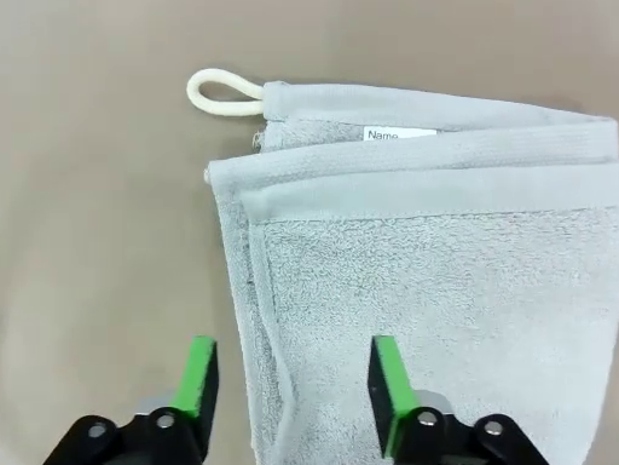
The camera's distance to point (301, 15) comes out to eighteen centimetres.
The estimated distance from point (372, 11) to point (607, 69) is twelve centimetres.
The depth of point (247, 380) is twenty-one centimetres.
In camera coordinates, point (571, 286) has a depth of eighteen centimetres.
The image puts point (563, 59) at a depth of seventeen centimetres.
